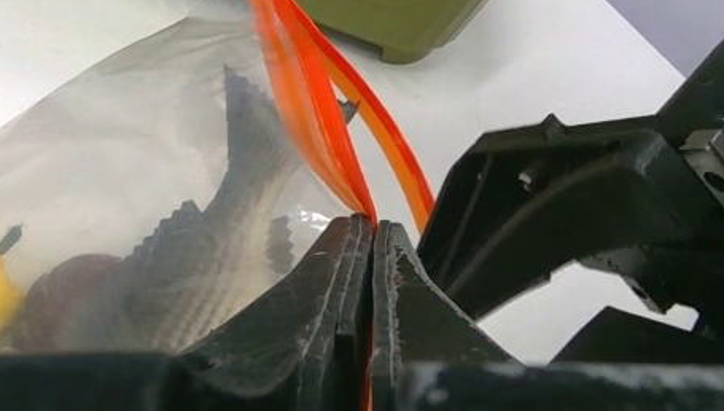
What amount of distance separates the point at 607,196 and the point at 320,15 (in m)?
0.365

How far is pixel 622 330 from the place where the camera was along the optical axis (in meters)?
0.227

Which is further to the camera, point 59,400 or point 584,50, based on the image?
point 584,50

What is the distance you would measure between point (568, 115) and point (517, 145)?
0.412m

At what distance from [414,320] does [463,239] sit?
0.118 metres

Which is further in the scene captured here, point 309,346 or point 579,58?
point 579,58

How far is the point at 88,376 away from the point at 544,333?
44.9cm

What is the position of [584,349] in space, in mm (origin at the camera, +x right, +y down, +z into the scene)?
(76, 49, 235)

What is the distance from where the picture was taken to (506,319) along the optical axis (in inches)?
17.68

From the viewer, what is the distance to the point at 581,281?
494 millimetres

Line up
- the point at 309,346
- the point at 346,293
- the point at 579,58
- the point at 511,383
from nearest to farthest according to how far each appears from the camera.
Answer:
the point at 511,383 < the point at 309,346 < the point at 346,293 < the point at 579,58

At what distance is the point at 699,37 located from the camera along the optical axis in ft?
2.349

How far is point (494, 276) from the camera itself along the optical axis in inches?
7.29

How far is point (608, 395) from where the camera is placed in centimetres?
3.3

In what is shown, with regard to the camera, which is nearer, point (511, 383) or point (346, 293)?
point (511, 383)

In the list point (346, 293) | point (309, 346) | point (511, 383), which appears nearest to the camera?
point (511, 383)

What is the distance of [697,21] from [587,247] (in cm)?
65.5

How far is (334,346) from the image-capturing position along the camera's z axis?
0.089 m

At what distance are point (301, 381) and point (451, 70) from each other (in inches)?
19.89

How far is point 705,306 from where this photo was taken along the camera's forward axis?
0.182 m

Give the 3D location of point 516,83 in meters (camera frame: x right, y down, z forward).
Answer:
(0.132, -0.104, 0.579)

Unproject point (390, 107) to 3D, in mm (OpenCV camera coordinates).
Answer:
(21, -72, 503)

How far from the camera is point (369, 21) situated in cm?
48.4
